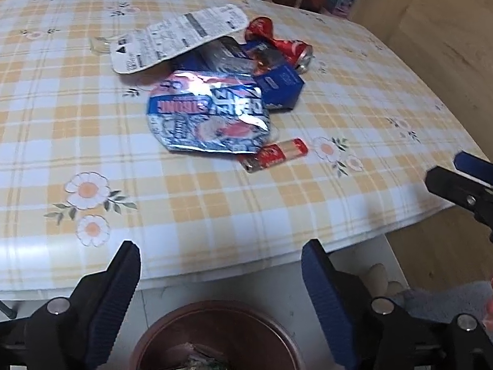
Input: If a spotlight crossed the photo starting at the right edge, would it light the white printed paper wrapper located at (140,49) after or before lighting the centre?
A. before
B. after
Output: B. after
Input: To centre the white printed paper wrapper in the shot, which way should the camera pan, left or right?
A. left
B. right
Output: A. left
